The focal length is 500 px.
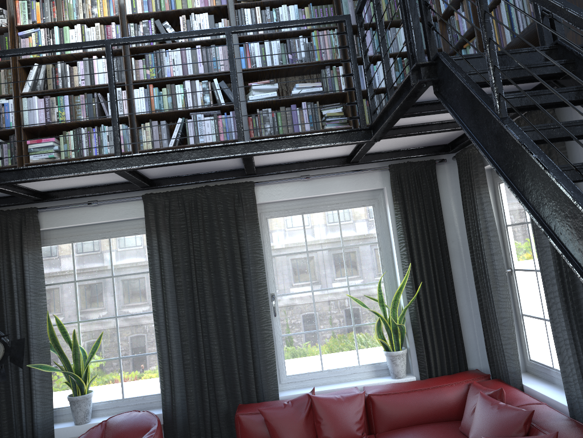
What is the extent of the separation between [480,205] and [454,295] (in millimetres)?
859

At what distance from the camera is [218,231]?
13.7ft

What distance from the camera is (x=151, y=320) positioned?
4316 mm

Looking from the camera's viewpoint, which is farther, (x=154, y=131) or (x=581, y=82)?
(x=154, y=131)

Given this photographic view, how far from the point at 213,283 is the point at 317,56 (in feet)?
6.81

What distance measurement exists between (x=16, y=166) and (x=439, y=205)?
11.4 ft

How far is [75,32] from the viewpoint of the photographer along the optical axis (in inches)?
164

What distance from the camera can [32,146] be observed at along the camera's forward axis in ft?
13.3

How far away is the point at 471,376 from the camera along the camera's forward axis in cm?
391

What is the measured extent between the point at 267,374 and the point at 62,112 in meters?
2.68

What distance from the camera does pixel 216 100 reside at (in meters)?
4.15

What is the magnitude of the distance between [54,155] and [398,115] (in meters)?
2.77

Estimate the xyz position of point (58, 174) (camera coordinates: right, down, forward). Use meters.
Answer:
(-1.55, -0.16, 3.37)

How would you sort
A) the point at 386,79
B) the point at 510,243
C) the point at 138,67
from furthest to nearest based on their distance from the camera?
the point at 138,67 → the point at 510,243 → the point at 386,79

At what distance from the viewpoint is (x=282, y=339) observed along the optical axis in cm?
434

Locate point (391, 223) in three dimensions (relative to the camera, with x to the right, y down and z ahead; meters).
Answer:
(0.86, 0.22, 4.35)

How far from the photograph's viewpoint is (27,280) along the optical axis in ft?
13.5

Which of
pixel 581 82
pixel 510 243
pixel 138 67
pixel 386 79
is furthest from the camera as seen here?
pixel 138 67

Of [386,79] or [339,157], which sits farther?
[339,157]

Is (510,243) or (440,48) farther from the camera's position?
(440,48)

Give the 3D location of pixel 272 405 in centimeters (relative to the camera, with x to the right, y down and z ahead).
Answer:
(-14, 157, 383)

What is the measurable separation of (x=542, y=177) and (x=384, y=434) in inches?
109

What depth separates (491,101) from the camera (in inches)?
74.0
